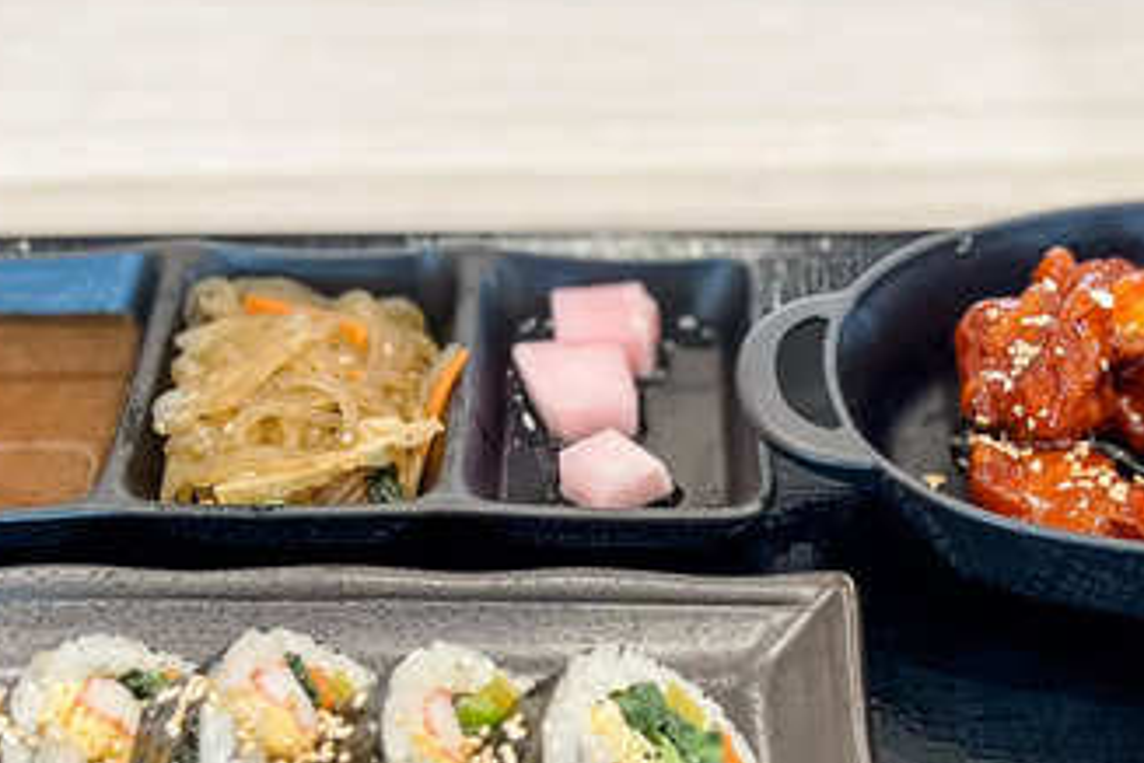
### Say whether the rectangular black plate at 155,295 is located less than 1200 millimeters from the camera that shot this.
Yes.

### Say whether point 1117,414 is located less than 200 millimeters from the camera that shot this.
No.

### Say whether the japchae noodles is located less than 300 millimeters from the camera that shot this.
No.

